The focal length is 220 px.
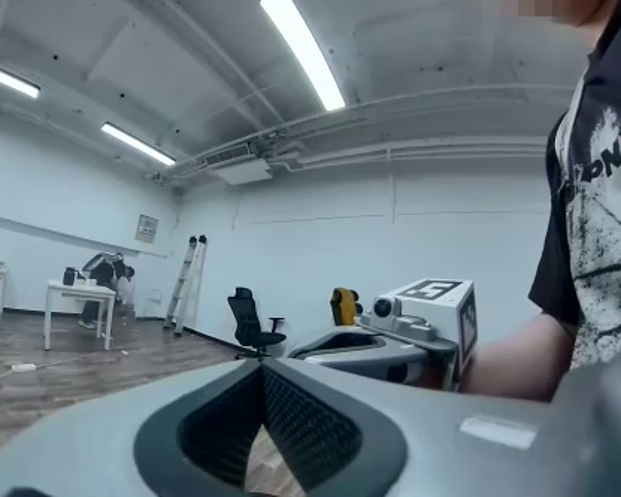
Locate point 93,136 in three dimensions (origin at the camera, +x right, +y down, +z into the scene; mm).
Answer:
(-3666, -2065, 2547)

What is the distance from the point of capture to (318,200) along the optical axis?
3.39m

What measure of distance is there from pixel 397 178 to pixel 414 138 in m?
0.58

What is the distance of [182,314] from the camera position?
12.530 ft

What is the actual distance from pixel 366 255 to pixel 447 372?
2881 millimetres

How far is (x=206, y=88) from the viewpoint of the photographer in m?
2.33

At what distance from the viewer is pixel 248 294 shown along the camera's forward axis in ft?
11.11

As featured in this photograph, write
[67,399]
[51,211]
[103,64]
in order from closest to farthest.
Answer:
[67,399] < [103,64] < [51,211]

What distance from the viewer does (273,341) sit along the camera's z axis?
9.771 feet

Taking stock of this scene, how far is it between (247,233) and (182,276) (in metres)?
1.69

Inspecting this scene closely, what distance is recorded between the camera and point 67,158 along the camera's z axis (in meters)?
2.36

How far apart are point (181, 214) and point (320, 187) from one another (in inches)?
131.16

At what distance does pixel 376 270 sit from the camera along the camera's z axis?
9.540ft

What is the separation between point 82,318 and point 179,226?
2.83m

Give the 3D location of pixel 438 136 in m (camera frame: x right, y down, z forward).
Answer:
(1.593, -1.329, 2.525)

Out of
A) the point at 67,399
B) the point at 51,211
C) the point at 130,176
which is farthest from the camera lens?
the point at 130,176

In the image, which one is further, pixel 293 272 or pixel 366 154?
pixel 293 272

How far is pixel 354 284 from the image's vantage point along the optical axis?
9.768 feet

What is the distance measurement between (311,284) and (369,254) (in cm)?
88.8

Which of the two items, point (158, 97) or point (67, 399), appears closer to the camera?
point (67, 399)

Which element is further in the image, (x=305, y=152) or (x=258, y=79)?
(x=305, y=152)

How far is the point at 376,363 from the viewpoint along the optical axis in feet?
0.47

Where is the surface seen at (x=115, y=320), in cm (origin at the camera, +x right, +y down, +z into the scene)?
(-357.2, 138.2, 309.2)
